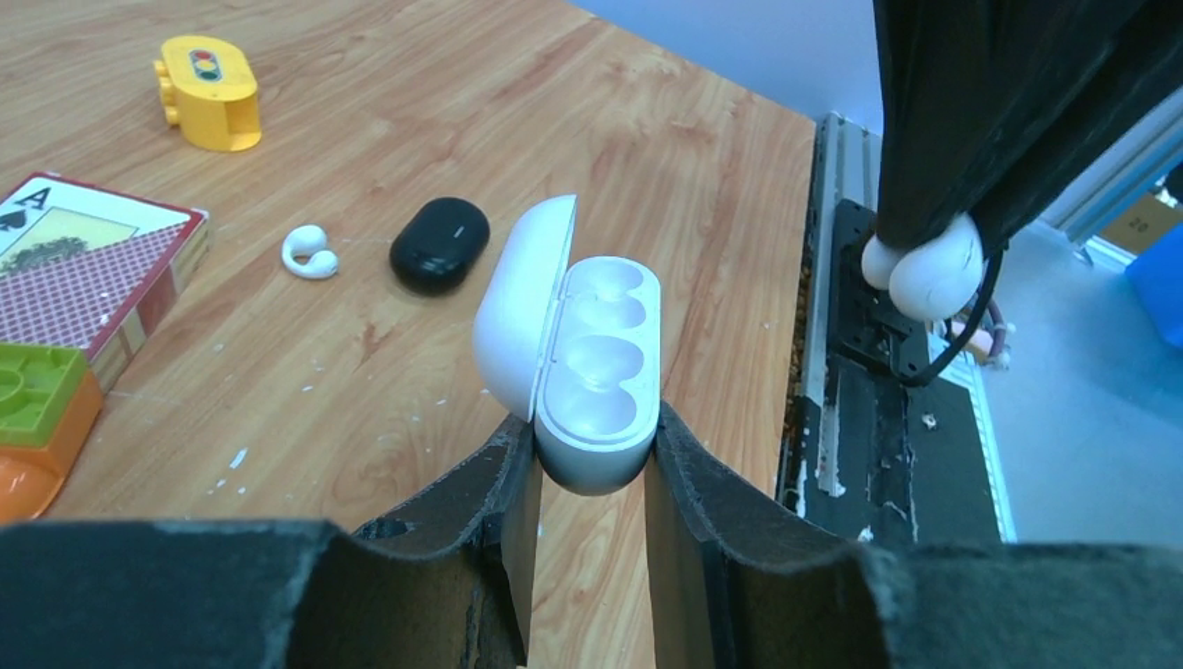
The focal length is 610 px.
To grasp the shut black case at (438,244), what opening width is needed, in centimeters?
about 3.8 centimeters
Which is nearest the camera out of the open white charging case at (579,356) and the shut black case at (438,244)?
the open white charging case
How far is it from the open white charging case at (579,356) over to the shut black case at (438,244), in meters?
about 0.195 meters
